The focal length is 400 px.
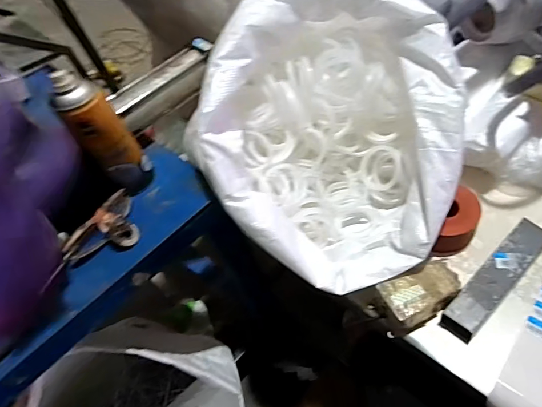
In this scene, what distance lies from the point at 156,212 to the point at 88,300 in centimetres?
15.4

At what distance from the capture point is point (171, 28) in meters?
0.853

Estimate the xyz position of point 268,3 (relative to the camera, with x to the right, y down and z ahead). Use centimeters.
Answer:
(0.4, -24.0, 54.1)

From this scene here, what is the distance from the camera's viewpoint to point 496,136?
0.570 metres

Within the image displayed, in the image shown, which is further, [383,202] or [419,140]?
[383,202]

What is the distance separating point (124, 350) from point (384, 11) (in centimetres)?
62.1

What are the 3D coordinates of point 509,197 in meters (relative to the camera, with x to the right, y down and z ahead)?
(0.380, -0.011, 0.594)

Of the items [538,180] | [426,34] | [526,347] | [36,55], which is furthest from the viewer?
[36,55]

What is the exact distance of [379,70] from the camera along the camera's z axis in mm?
552

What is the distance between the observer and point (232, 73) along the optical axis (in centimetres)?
51.9

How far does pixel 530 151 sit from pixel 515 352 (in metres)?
0.309

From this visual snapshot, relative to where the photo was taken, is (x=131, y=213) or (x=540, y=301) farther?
(x=131, y=213)

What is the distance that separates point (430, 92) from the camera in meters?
0.503

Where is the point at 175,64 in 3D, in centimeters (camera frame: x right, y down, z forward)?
(-14.9, -22.5, 75.5)

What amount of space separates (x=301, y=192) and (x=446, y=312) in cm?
25.5

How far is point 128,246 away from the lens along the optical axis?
2.019 ft

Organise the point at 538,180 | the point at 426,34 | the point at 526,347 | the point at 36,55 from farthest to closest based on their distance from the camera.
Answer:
the point at 36,55 → the point at 538,180 → the point at 426,34 → the point at 526,347

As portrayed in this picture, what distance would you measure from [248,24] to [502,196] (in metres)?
0.443

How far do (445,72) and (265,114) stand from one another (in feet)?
0.777

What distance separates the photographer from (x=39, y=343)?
0.540m

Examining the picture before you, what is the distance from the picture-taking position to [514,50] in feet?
2.155

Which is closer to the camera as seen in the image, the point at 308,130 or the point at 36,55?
the point at 308,130

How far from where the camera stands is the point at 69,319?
558 mm
